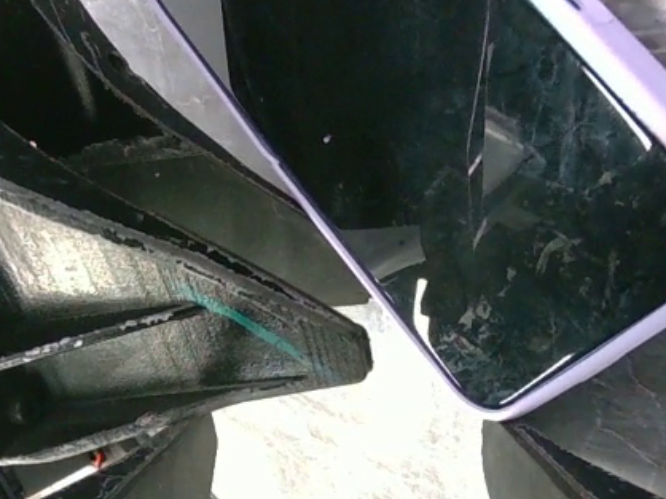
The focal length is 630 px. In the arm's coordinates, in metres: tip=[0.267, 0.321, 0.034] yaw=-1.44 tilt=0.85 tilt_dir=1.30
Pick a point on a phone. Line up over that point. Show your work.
Phone: pixel (459, 107)
Spot straight below the gripper: (424, 376)
Gap right in the picture ≈ 0.016 m
Gap up in the picture ≈ 0.073 m
Picture right, in the arm's axes = (cos(yaw), sin(yaw)) = (cos(-1.44), sin(-1.44)) = (0.130, -0.991)
Picture up, in the arm's axes = (-sin(yaw), cos(yaw)) = (0.991, 0.130)
Move = gap right * picture right + gap up * picture up = 0.016 * (0.130, -0.991) + 0.073 * (0.991, 0.130) = (0.074, -0.006) m
New position = tip + move = (0.267, 0.321) + (0.074, -0.006) = (0.341, 0.315) m
Distance to move = sqrt(0.074^2 + (-0.006)^2) = 0.074 m
Already lined up (within 0.02 m)? 0.074 >= 0.02, so no
